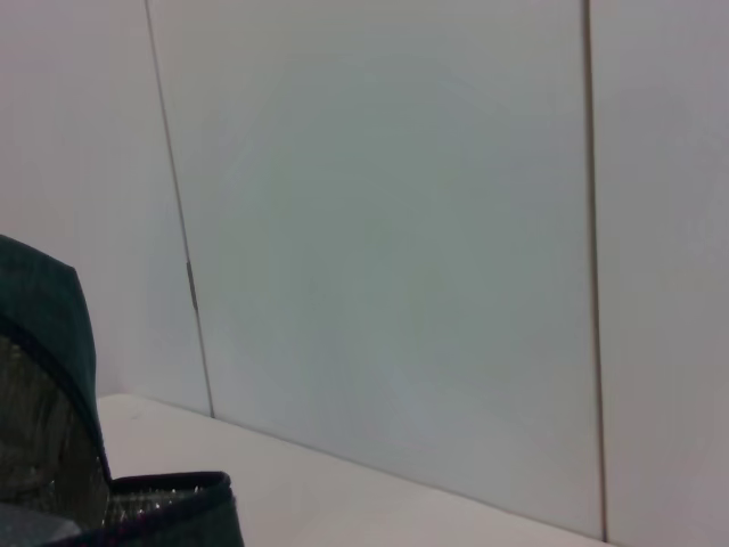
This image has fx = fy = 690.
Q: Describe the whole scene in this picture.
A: Pale, whitish panels with thin dark seams between them fill most of the view, above a plain white surface. At the lower left is part of a dark green fabric item with black edging and a shiny, silvery lining, which looks like an open insulated bag.
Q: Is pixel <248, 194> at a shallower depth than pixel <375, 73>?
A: no
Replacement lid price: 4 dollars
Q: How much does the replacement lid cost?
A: 4 dollars
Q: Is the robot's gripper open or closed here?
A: I can't tell, because no gripper fingers can be clearly made out in the photo.
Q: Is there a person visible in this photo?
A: No, nobody is visible.
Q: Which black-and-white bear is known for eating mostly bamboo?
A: The giant panda
